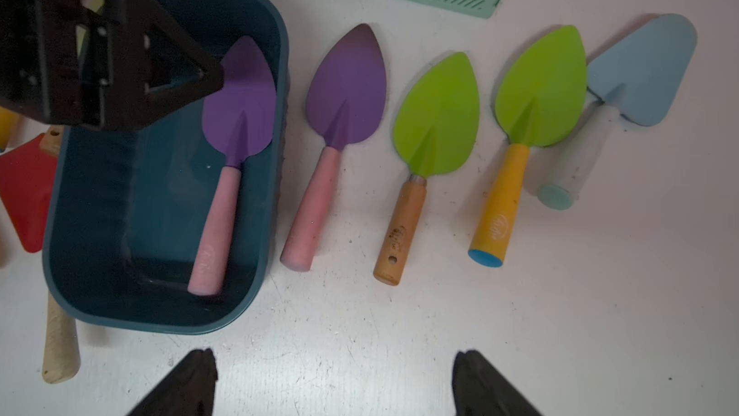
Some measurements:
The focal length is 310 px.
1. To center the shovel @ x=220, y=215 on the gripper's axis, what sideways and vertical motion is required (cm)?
Left 10.6 centimeters; down 4.6 centimeters
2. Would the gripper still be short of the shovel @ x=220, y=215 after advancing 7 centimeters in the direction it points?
Yes
